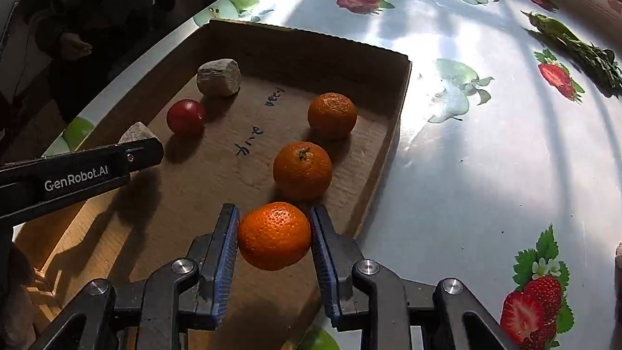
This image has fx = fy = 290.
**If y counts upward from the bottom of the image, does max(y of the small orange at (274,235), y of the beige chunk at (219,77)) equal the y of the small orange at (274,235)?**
no

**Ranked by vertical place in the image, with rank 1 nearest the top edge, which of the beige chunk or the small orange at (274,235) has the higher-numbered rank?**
the small orange

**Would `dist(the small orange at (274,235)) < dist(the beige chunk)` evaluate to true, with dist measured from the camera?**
yes

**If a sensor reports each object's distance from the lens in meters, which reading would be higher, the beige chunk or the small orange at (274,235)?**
the beige chunk

